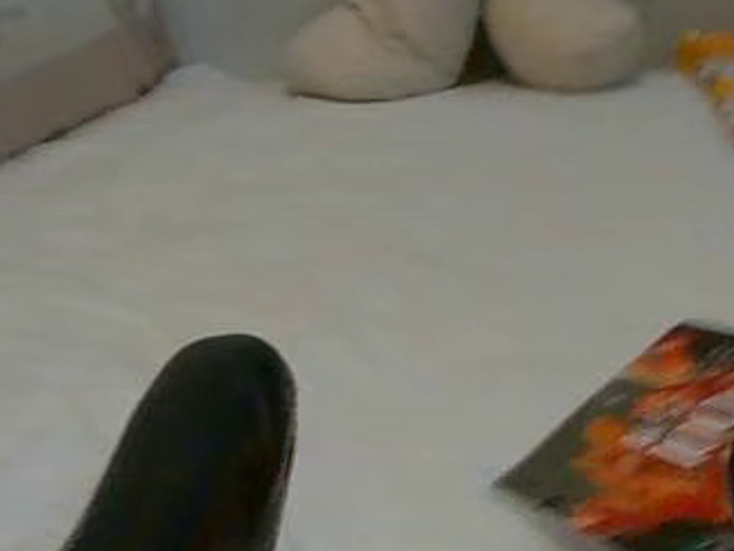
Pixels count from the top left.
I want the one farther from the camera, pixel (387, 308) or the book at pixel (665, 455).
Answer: pixel (387, 308)
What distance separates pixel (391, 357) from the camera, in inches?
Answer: 21.8
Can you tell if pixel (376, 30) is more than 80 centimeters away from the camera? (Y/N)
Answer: Y
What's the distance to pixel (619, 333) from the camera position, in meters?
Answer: 0.560
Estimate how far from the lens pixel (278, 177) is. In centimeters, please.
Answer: 89.1
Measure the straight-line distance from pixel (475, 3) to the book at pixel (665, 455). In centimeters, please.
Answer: 89.4
